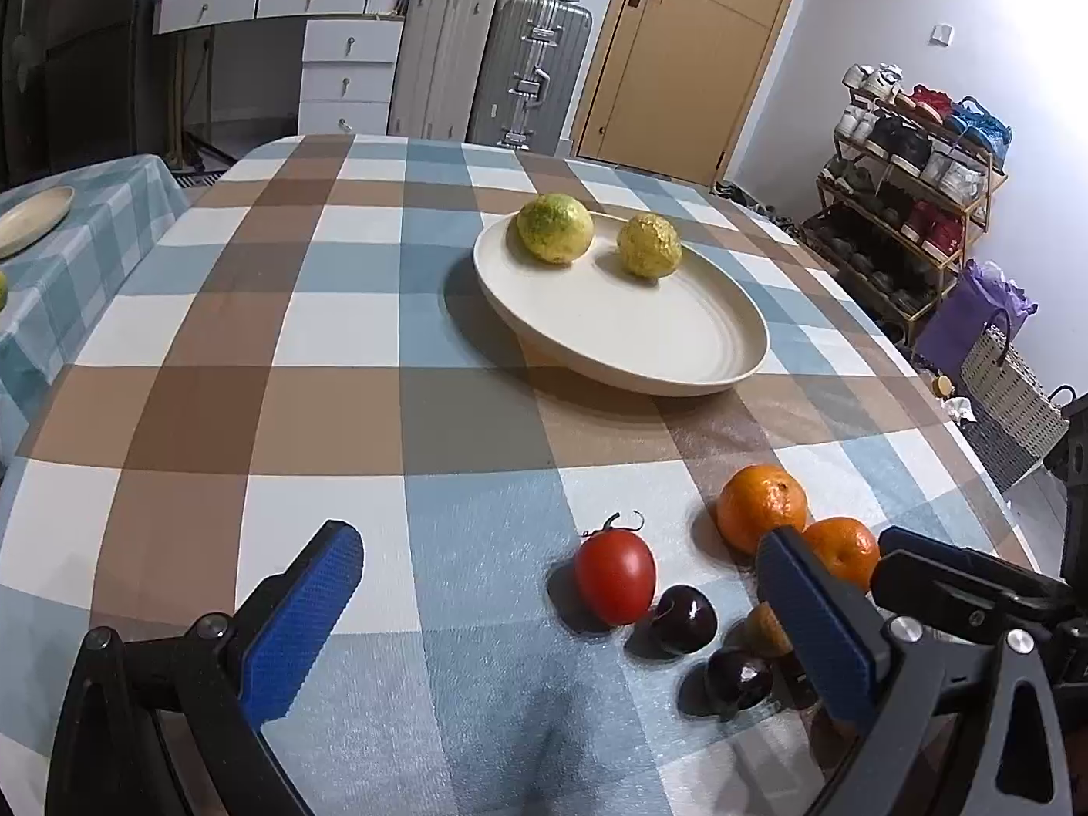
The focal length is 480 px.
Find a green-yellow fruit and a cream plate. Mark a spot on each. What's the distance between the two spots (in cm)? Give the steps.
Green-yellow fruit: at (556, 226), depth ≈ 30.1 cm
Cream plate: at (688, 330), depth ≈ 31.5 cm
Gap across the image ≈ 11.3 cm
Depth gap = 31.5 - 30.1 = 1.4 cm
Distance = √(gap across the image² + depth gap²) = √(11.3² + 1.4²) = 11.4 cm
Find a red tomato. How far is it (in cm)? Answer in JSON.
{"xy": [616, 571], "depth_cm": 15.0}
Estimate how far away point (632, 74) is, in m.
1.984
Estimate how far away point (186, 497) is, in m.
0.141
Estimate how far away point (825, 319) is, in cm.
41.8
